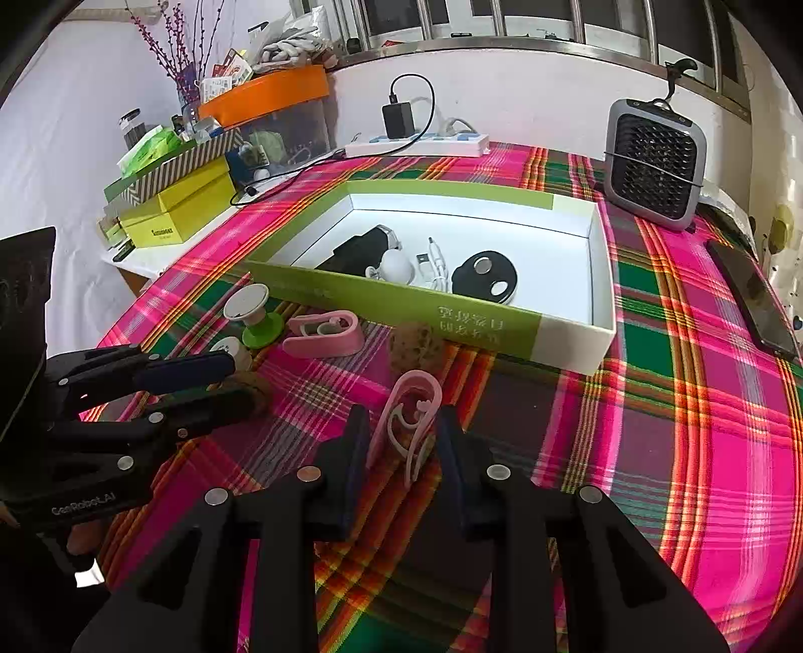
1. Report the depth value at the pink clip at (321, 334).
A. 7.0 inches
B. 3.6 inches
A. 7.0 inches
2. Camera-to-orange-lidded bin range?
A. 30.5 inches
B. 15.3 inches
C. 3.9 inches
D. 7.7 inches
B. 15.3 inches
3. Test: the pink clip at (321, 334) width greater than 0.48 inches?
A. Yes
B. No
A. Yes
4. Based on this photo, what's the distance between the orange-lidded bin at (274, 91) and the pink clip at (321, 334)?
A. 20.5 inches
B. 40.4 inches
C. 5.3 inches
D. 10.4 inches
A. 20.5 inches
